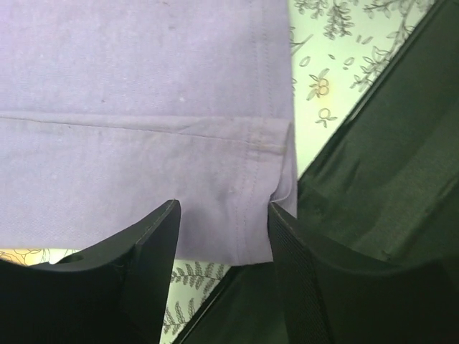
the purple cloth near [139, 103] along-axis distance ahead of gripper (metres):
0.058
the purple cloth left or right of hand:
left
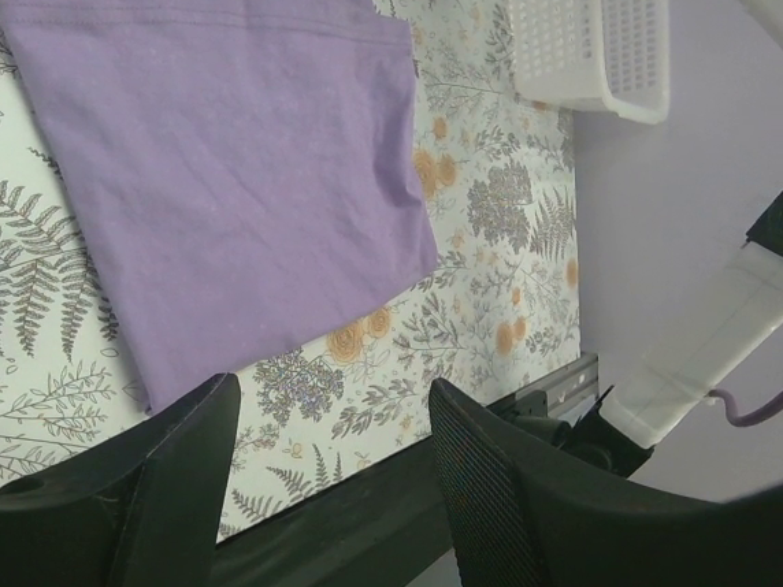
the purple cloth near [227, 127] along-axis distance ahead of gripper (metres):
0.218
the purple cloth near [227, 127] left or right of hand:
left
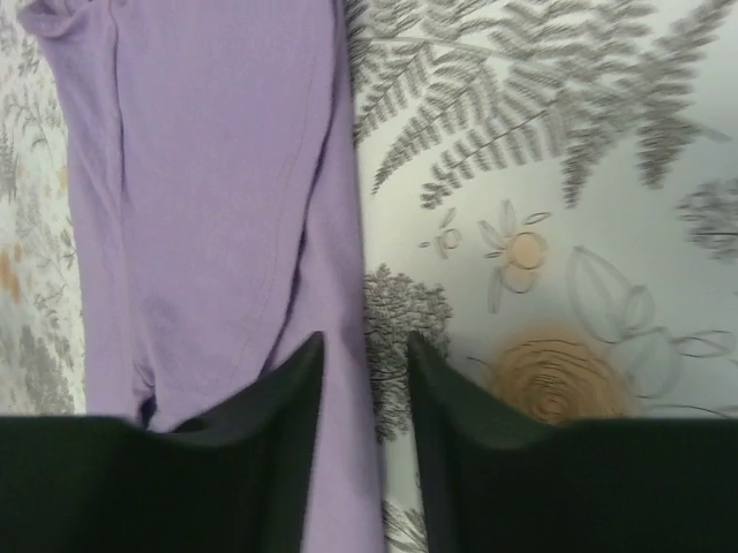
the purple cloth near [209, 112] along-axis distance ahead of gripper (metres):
0.125
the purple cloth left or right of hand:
left
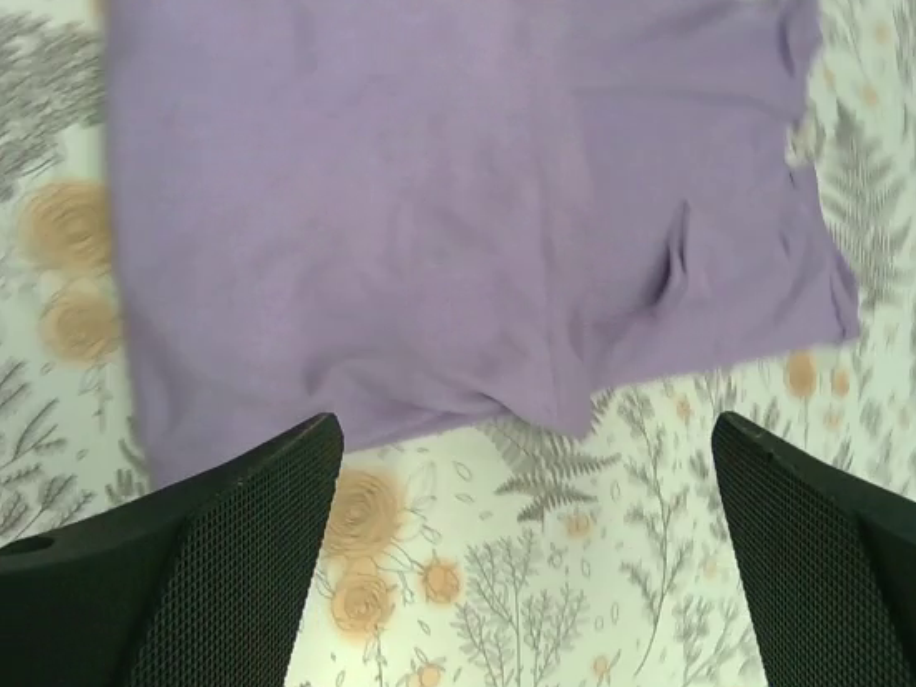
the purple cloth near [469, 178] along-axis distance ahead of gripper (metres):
0.207
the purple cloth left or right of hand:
left
